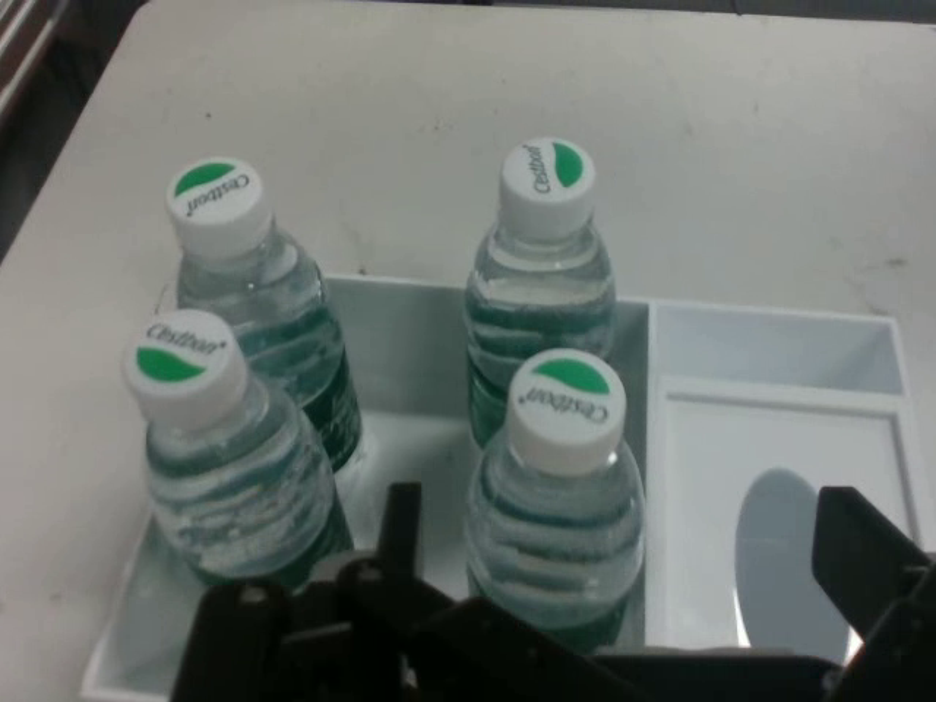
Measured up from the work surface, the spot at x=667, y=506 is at 7.5 centimeters.
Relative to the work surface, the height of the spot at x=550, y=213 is 18.2 centimeters.
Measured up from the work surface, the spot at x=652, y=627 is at 8.0 centimeters.
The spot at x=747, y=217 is 0.0 centimeters above the work surface.
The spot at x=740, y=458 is 7.4 centimeters above the work surface.
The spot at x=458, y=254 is 0.0 centimeters above the work surface.
